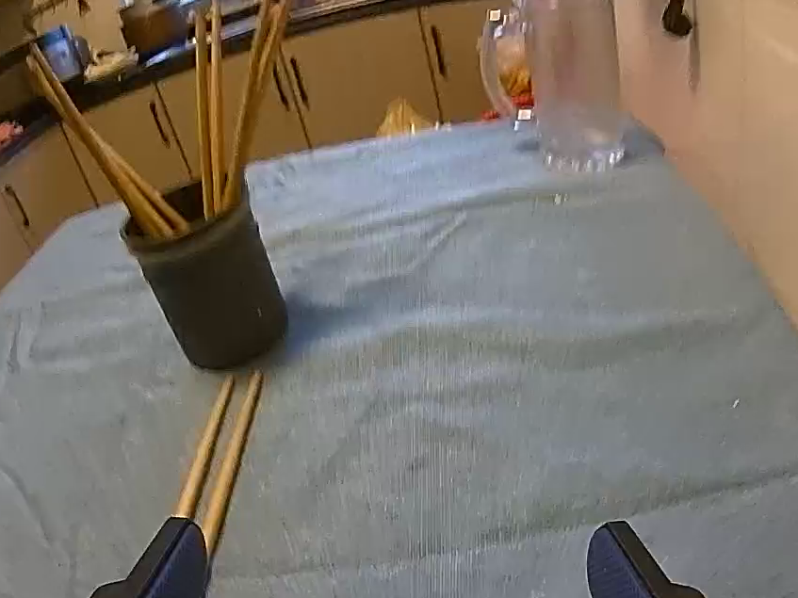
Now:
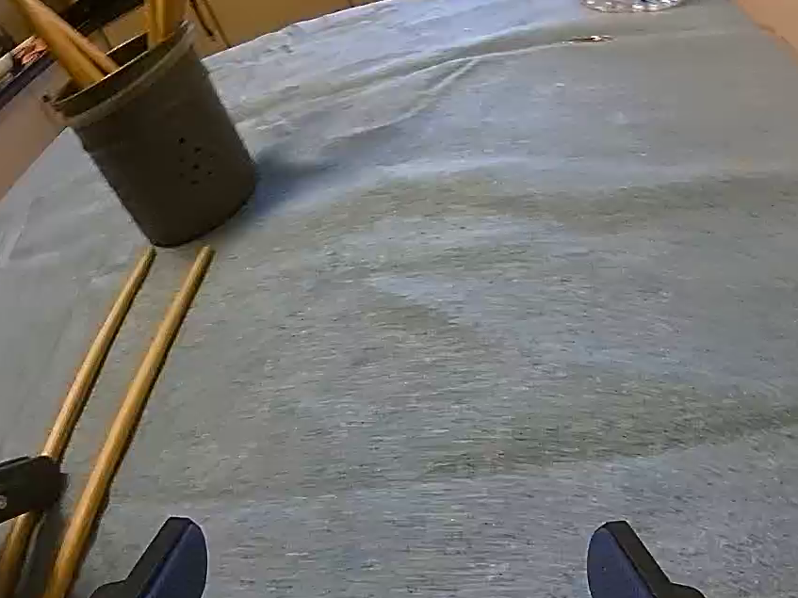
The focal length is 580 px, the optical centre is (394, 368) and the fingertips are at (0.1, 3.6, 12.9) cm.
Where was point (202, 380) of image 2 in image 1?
[284, 482]
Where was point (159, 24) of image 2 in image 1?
[218, 181]
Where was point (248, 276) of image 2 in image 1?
[301, 400]
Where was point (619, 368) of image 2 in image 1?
[598, 464]
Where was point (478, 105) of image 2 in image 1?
[469, 260]
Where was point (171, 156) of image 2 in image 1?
[229, 301]
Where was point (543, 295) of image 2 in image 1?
[540, 416]
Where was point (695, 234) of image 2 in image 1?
[643, 368]
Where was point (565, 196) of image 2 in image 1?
[549, 342]
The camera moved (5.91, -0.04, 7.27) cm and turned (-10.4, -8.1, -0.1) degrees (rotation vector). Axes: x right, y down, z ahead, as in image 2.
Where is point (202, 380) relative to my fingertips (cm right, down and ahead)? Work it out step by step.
In image 1: (284, 482)
Lens distortion: small
Corrected for the turn = (284, 482) rotated by (10.4, 8.1, 0.1) degrees = (369, 374)
Disparity in x = 369 − 202 = 167 px
Pixels from centre = 369 − 394 = -25 px
Depth = (focal length × move right − pixels from centre × move ahead) ÷ disparity = (580 × 5.91 − (-25) × 7.27) ÷ 167 = (3427.8 − (-181.75)) ÷ 167 = 3609.55 ÷ 167 = 21.6 cm
Right of the camera ≈ -7.5 cm
Down from the camera ≈ 0.5 cm
Offset = (right, down, depth) − fingertips = (-7.5, 0.5, 21.6) − (0.1, 3.6, 12.9) = (-7.6, -3.1, 8.7) cm
Between the fingers? no
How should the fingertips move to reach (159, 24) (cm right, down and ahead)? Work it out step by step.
In image 1: (218, 181)
Lens distortion: too large to triangulate
Depth ≈ 22.7 cm
Right of the camera ≈ -11.4 cm
Down from the camera ≈ -16.6 cm
Offset = (right, down, depth) − fingertips = (-11.4, -16.6, 22.7) − (0.1, 3.6, 12.9) = (-11.5, -20.2, 9.8) cm
Between the fingers? no
